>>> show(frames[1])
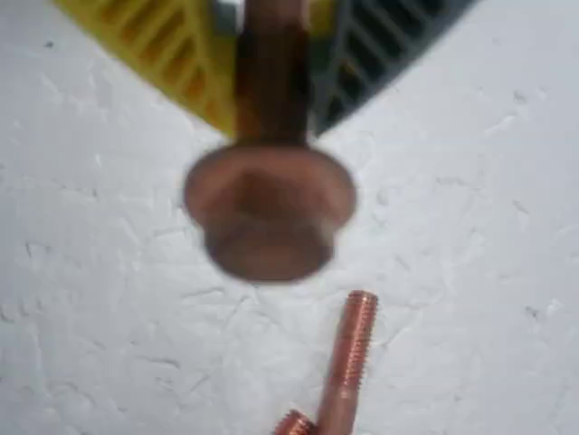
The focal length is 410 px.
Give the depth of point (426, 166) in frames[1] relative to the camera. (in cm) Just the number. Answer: 23.4
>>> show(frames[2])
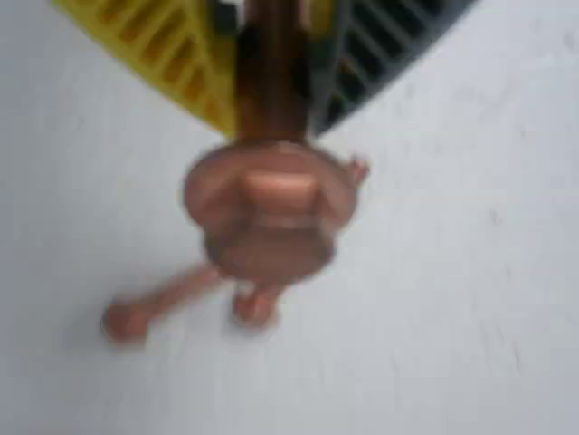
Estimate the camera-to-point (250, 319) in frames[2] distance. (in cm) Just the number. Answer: 29.2
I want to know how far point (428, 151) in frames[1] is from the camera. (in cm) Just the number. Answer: 23.3
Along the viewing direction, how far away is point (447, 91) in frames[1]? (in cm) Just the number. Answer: 22.9
